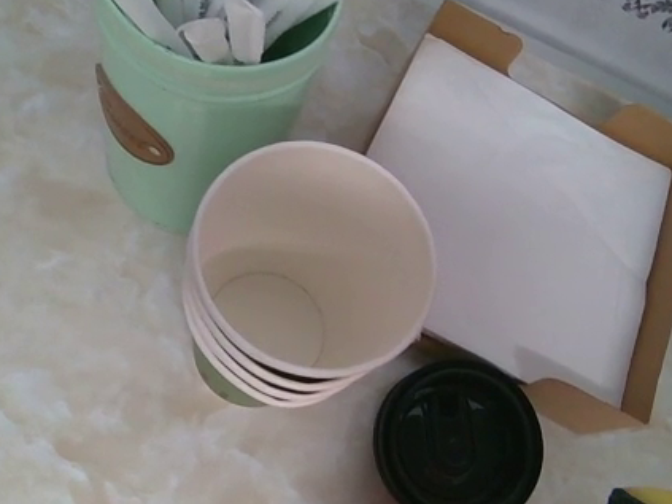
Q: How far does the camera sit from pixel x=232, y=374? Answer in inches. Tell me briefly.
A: Pixel x=232, y=374 sits 9.4 inches from the camera.
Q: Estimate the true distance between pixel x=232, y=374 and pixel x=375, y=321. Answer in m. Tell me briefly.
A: The segment joining pixel x=232, y=374 and pixel x=375, y=321 has a length of 0.063 metres.
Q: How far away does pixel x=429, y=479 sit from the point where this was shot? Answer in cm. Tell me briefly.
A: Looking through the camera, pixel x=429, y=479 is about 33.7 centimetres away.
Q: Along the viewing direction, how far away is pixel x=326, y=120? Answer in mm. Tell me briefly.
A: Pixel x=326, y=120 lies at roughly 433 millimetres from the camera.
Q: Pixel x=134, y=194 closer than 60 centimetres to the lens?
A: Yes.
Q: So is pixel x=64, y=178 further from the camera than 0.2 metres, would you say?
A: Yes.
